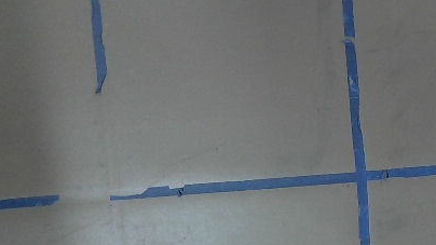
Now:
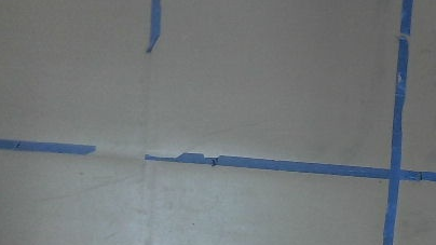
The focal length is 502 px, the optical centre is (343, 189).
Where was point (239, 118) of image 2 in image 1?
[198, 144]
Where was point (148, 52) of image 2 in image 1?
[97, 93]
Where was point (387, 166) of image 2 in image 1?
[353, 169]
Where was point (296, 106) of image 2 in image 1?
[253, 124]
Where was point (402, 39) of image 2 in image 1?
[347, 42]
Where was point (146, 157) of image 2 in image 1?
[111, 197]
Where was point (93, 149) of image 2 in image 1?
[56, 198]
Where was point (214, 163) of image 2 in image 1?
[180, 193]
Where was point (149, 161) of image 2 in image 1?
[115, 201]
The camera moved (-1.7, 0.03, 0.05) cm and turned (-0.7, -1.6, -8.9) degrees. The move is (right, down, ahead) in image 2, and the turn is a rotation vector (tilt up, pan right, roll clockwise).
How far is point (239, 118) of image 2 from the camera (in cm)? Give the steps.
Same point in image 1: (198, 144)
Lens distortion: small
With the camera's turn undone = (198, 144) rotated by (0.7, 1.6, 8.9) degrees = (222, 117)
Parallax in x = 222 - 239 = -17 px
Pixels from centre = 222 - 343 = -121 px
Depth = (focal length · move right - pixels from centre · move ahead) / parallax = (502 · (-1.7) - (-121) · 0.05) / (-17) = (-853.4 - (-6.05)) / (-17) = -847.35 / (-17) = 49.8 cm
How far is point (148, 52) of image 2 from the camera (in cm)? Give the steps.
Same point in image 1: (97, 93)
Lens distortion: small
With the camera's turn undone = (97, 93) rotated by (0.7, 1.6, 8.9) degrees = (131, 52)
Parallax in x = 131 - 148 = -17 px
Pixels from centre = 131 - 343 = -212 px
Depth = (focal length · move right - pixels from centre · move ahead) / parallax = (502 · (-1.7) - (-212) · 0.05) / (-17) = (-853.4 - (-10.6)) / (-17) = -842.8 / (-17) = 49.6 cm
